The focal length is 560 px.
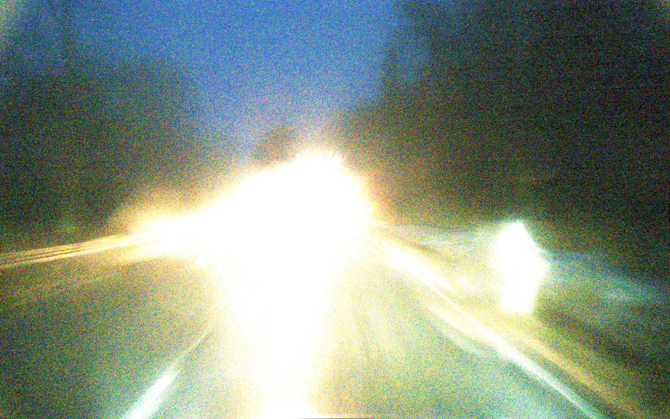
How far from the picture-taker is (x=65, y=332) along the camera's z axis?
644 cm

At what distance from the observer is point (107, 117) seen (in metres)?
19.1

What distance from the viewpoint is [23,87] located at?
19.0 m

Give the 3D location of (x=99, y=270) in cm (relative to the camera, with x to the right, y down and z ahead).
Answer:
(-550, 141, 1286)

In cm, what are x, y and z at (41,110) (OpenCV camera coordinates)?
(-953, -289, 1796)

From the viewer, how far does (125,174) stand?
20730 millimetres

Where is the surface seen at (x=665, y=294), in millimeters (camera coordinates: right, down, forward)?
(4595, 1194, 7962)

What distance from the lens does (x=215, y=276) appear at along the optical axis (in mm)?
11155

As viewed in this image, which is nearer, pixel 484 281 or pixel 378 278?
pixel 484 281

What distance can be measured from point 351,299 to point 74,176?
14394mm

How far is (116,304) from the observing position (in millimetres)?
8018

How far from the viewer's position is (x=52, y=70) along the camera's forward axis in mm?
18693

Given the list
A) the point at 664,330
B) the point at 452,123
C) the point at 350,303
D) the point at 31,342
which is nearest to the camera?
the point at 31,342

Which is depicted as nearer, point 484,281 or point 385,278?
point 484,281

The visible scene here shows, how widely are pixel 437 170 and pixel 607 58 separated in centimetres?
2099

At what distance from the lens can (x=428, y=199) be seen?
1555 inches

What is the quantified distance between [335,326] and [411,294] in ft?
8.84

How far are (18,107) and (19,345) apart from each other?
1555cm

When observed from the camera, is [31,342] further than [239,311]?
No

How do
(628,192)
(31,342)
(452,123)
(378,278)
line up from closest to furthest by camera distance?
(31,342)
(378,278)
(628,192)
(452,123)

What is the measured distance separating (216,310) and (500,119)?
57.2 feet

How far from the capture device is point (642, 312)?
747 cm

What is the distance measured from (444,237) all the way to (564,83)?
22.2 feet
